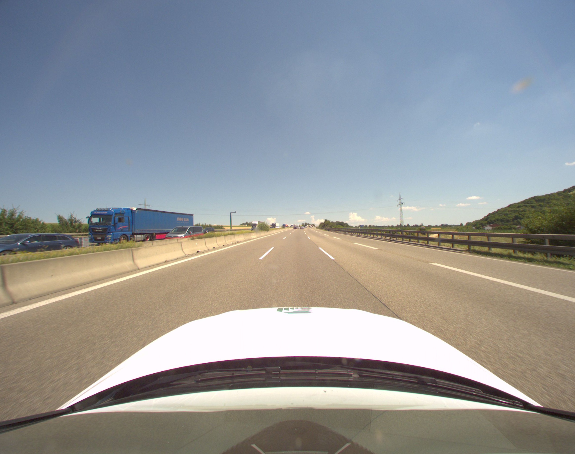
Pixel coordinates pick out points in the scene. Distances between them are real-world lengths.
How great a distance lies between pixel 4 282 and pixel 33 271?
0.50 m

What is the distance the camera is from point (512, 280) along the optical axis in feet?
19.3

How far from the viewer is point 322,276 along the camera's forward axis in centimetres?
662

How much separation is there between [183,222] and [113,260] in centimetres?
2941

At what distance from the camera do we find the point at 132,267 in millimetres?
7789

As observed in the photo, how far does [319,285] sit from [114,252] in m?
6.90

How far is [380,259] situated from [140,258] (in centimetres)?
1015

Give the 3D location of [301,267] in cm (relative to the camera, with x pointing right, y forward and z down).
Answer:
(38, 812, 155)

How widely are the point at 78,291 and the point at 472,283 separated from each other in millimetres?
10004

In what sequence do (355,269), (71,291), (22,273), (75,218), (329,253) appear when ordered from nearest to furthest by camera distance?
(22,273)
(71,291)
(355,269)
(329,253)
(75,218)

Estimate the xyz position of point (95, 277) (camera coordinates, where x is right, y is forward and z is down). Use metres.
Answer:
(-5.75, 6.31, 1.50)

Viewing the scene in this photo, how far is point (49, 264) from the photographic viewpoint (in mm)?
5292

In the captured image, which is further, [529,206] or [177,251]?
[529,206]

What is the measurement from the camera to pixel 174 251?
10831 millimetres

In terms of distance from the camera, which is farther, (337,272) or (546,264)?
(546,264)

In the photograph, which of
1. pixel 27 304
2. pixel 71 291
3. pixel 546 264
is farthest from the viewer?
pixel 546 264

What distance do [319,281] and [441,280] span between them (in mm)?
3341

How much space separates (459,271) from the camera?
7.14m

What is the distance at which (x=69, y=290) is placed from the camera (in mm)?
5408

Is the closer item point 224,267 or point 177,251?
point 224,267

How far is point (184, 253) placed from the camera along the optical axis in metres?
11.5

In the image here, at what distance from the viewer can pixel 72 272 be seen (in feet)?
18.9

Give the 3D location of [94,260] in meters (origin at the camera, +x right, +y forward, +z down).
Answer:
(-5.93, 6.47, 1.04)
